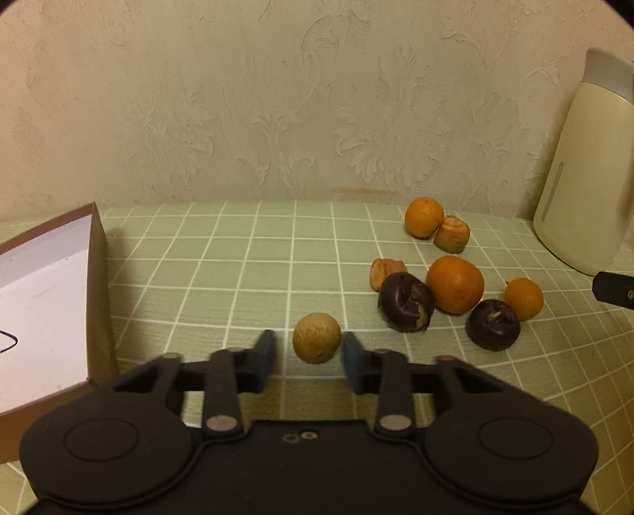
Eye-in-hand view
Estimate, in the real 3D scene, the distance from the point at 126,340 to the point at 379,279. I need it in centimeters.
approx. 17.7 centimeters
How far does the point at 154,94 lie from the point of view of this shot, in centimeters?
approx. 25.0 centimeters
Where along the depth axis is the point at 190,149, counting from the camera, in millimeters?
approx. 295 millimeters
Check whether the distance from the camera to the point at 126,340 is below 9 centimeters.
no
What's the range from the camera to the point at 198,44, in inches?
approx. 8.7 inches
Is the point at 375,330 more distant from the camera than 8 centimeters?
yes
